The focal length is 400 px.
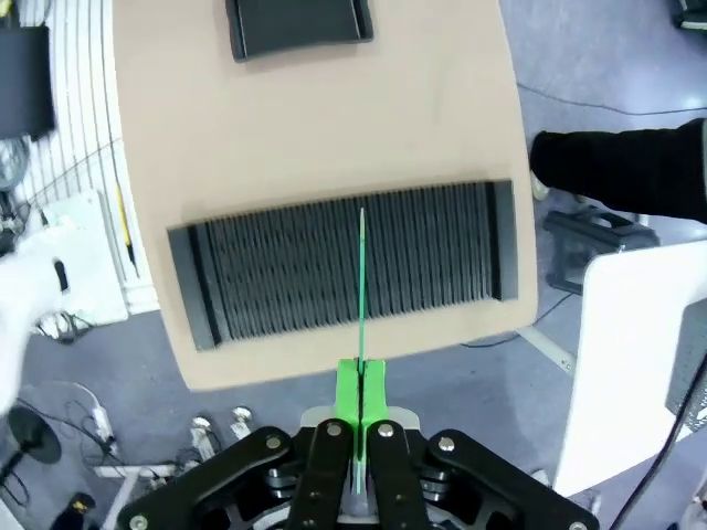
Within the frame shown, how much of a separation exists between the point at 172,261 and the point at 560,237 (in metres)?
1.553

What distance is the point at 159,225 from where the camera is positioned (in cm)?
52.6

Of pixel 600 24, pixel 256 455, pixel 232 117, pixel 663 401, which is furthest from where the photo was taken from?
pixel 600 24

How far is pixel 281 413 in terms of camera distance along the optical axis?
1617 mm

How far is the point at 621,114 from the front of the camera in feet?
4.892

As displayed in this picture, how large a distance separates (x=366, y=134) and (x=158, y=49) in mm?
335

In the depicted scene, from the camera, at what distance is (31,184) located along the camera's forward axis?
1.957ft

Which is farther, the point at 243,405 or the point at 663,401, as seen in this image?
the point at 243,405

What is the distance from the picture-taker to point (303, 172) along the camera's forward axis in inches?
21.06

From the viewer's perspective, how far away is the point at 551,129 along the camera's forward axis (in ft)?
4.839

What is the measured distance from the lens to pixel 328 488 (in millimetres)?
84

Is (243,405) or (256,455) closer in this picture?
(256,455)

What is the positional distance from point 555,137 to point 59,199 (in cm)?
156.4

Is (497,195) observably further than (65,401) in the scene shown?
No

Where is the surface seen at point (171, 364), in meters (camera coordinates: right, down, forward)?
(-0.781, 0.381, 1.521)

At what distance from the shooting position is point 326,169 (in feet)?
1.764

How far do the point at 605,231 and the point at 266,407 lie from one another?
1.532m

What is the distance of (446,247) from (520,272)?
149mm

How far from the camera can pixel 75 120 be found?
58.3 centimetres

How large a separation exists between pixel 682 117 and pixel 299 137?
7.231 ft

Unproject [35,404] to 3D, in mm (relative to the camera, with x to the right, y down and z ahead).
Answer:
(-1664, 674, 1495)

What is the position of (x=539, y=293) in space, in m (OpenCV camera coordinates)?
(0.793, 0.083, 1.619)

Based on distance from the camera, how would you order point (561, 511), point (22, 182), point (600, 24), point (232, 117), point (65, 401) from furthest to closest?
point (65, 401), point (600, 24), point (22, 182), point (232, 117), point (561, 511)
